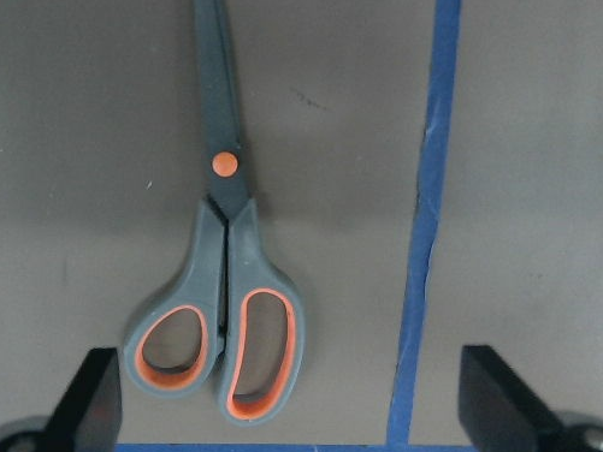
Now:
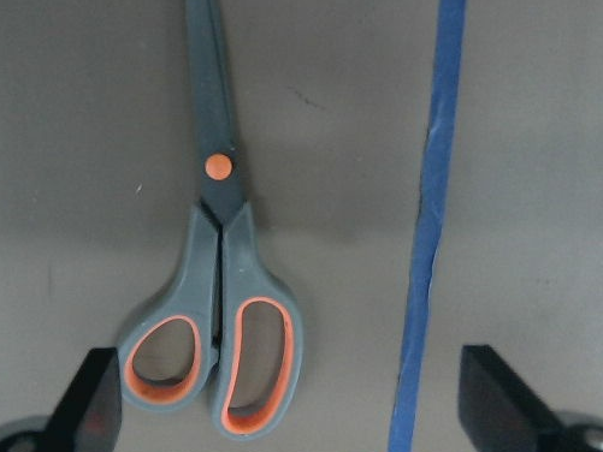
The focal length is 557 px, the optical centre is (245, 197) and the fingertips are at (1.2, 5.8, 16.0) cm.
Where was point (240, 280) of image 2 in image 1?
[245, 272]
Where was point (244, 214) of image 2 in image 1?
[249, 209]
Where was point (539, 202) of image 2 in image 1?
[532, 199]
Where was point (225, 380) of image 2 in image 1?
[230, 368]
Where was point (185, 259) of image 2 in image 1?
[193, 251]
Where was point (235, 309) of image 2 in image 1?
[240, 300]
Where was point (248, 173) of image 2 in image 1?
[253, 171]
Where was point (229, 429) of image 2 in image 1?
[234, 415]
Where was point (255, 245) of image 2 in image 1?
[260, 239]
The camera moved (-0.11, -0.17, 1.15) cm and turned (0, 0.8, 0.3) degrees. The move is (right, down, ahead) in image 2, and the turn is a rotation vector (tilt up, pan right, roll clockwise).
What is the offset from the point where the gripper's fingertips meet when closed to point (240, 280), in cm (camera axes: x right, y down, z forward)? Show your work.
In image 1: (245, 272)
Lens distortion: small
With the camera's turn undone = (245, 272) rotated by (0, -0.8, -0.3) degrees = (238, 272)
Parallax in y = 272 − 280 = -8 px, too small to triangulate
Estimated depth ≈ 21.8 cm
Right of the camera = (x − centre x) × depth ÷ focal length = (240 − 245) × 21.8 ÷ 557 = -0.2 cm
Down from the camera = (y − centre y) × depth ÷ focal length = (280 − 197) × 21.8 ÷ 557 = 3.2 cm
From the fingertips = (right, down, depth) − fingertips = (-0.2, 3.2, 21.8) − (1.2, 5.8, 16.0) = (-1.4, -2.6, 5.8) cm
Between the fingers? no
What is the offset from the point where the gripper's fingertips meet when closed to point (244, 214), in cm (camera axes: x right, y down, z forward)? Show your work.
In image 1: (249, 209)
Lens distortion: small
With the camera's turn undone = (249, 209) rotated by (0, -0.8, -0.3) degrees = (241, 209)
Parallax in y = 209 − 214 = -5 px, too small to triangulate
Estimated depth ≈ 21.4 cm
Right of the camera = (x − centre x) × depth ÷ focal length = (244 − 245) × 21.4 ÷ 557 = 0.0 cm
Down from the camera = (y − centre y) × depth ÷ focal length = (214 − 197) × 21.4 ÷ 557 = 0.7 cm
From the fingertips = (right, down, depth) − fingertips = (0.0, 0.7, 21.4) − (1.2, 5.8, 16.0) = (-1.2, -5.1, 5.4) cm
Between the fingers? no
